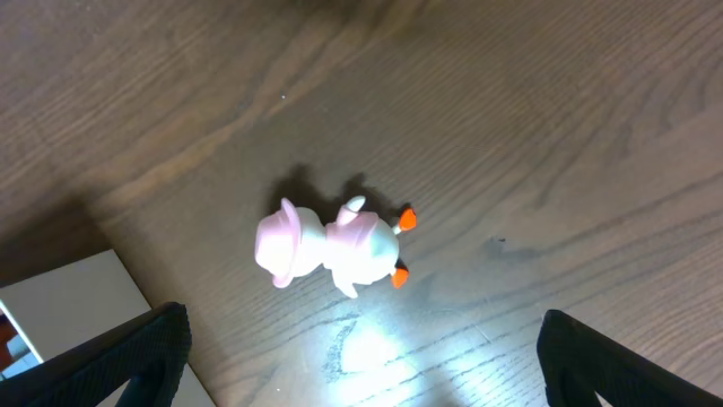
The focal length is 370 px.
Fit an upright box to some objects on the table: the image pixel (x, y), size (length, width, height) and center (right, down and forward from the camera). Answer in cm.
- pink and white figurine: [357, 248], [11.3, 7.1, 5.2], [-1.7, 3.1, 28.0] cm

